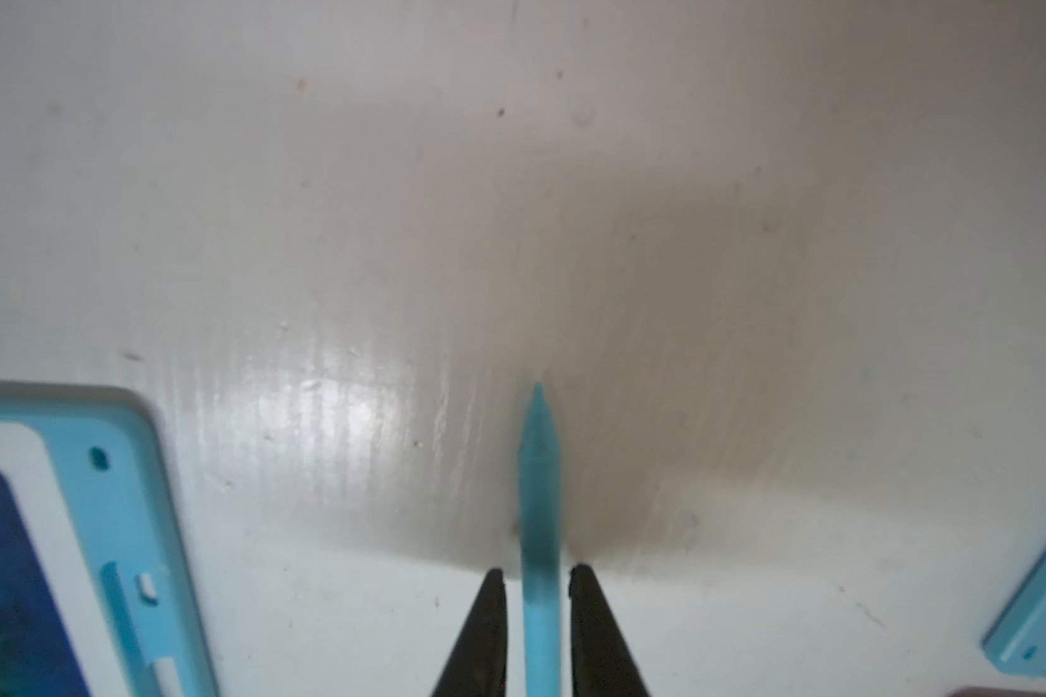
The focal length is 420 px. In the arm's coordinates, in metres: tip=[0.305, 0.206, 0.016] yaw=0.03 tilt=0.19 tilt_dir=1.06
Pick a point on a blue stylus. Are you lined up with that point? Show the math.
Blue stylus: pixel (539, 441)
Going straight down, the gripper lands at: (526, 564)
Offset right in the image ~ 0.003 m
Offset up in the image ~ 0.031 m
Image right, in the arm's axes = (cos(yaw), sin(yaw)) = (cos(0.03), sin(0.03)) = (1.000, 0.030)
Image up, in the arm's axes = (-sin(yaw), cos(yaw)) = (-0.030, 1.000)
Move = offset right * image right + offset up * image up = 0.003 * (1.000, 0.030) + 0.031 * (-0.030, 1.000) = (0.002, 0.031) m
Goal = tip + move = (0.305, 0.206) + (0.002, 0.031) = (0.307, 0.237) m
Distance to move = sqrt(0.002**2 + 0.031**2) = 0.031 m
Lined up (within 0.02 m)? 0.031 >= 0.02, so no
